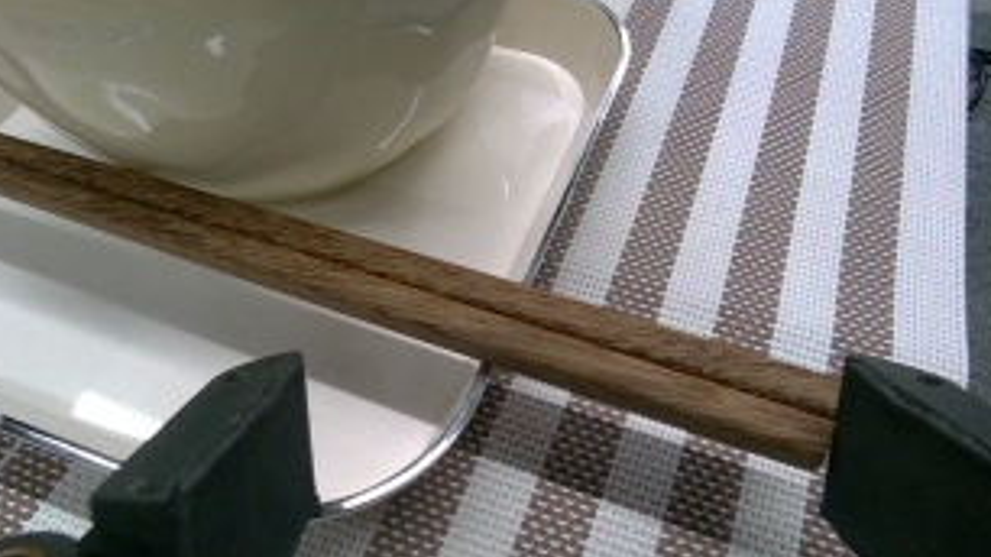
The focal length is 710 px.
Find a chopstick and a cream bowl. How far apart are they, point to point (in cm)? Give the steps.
Chopstick: pixel (697, 380), depth ≈ 9.6 cm
Cream bowl: pixel (254, 82), depth ≈ 10.7 cm
Difference in the image plane ≈ 7.9 cm
Depth difference = 10.7 − 9.6 = 1.1 cm
Distance = √(difference in the image plane² + depth difference²) = √(7.9² + 1.1²) = 8.0 cm
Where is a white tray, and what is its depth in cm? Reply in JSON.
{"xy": [46, 325], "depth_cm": 14.1}
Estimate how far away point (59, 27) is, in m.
0.097
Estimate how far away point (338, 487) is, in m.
0.123
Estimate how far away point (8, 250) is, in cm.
15.2
